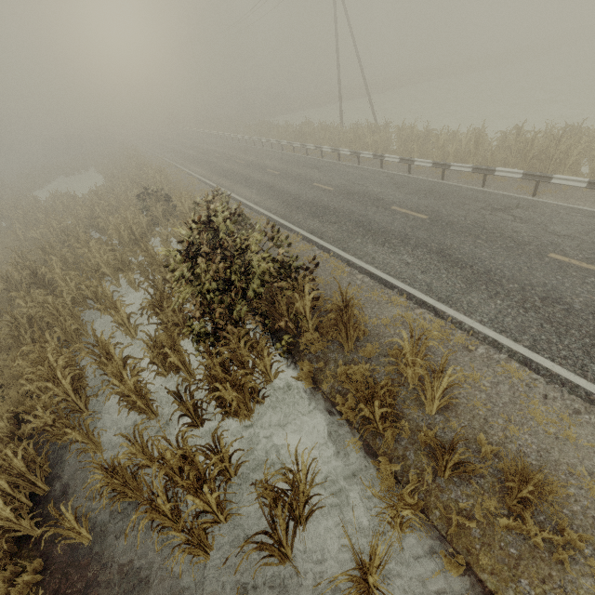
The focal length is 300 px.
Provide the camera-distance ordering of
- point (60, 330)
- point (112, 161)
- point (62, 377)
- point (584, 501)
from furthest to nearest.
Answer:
point (112, 161), point (60, 330), point (62, 377), point (584, 501)

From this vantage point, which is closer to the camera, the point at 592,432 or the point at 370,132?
the point at 592,432

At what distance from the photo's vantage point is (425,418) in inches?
214

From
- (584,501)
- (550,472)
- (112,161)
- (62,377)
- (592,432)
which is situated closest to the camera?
(584,501)

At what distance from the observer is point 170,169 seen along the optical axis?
94.3 ft

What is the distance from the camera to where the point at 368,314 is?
26.8ft

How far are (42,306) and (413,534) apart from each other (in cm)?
1273

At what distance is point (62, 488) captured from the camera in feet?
20.2

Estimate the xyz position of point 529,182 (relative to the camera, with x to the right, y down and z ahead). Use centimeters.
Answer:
(991, -491, 1271)

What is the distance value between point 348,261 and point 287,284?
12.8ft

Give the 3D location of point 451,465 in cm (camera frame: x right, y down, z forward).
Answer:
(233, 254, 450)

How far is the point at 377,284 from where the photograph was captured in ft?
29.8

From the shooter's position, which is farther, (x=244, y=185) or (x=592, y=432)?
(x=244, y=185)

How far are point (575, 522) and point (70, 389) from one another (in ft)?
31.7

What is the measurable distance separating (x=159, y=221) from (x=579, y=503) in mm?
18194

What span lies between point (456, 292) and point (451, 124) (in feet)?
81.3

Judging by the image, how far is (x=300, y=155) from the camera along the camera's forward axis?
75.5ft

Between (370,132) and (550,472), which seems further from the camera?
(370,132)

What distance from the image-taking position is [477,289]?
785 centimetres

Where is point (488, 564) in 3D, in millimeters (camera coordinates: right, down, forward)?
(2634, 3685, 4102)

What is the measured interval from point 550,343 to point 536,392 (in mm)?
1265

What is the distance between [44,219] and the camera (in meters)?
18.3
